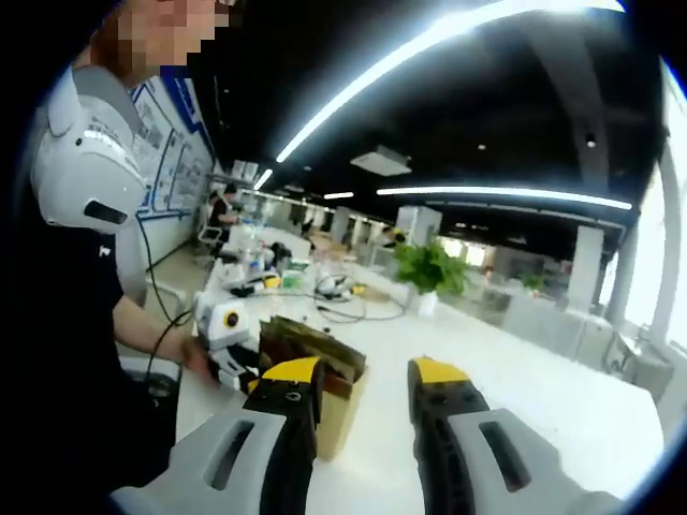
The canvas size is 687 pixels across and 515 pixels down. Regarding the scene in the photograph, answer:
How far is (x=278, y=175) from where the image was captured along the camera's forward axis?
216.08 inches

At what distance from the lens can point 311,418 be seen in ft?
0.207

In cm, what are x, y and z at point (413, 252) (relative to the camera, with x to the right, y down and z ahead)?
(22.3, -2.4, 93.4)

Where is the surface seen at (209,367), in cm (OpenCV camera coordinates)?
(-22.1, 16.1, 25.3)

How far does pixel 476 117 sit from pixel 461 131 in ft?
1.345

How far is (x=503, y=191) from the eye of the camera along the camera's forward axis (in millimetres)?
3476

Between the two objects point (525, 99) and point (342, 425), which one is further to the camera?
point (525, 99)

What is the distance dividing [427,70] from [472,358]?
7.971ft

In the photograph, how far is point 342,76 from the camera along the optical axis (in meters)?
2.010

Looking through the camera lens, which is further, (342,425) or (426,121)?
(426,121)

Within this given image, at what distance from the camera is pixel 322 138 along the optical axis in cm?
384.8

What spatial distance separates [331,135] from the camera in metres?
3.661

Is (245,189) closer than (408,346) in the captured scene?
No

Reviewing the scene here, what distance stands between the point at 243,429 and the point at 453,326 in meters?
0.966

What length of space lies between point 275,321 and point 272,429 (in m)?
0.189

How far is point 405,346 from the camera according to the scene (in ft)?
2.047

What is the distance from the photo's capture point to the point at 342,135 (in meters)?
3.561

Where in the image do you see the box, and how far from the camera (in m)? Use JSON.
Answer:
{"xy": [338, 416], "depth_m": 0.191}
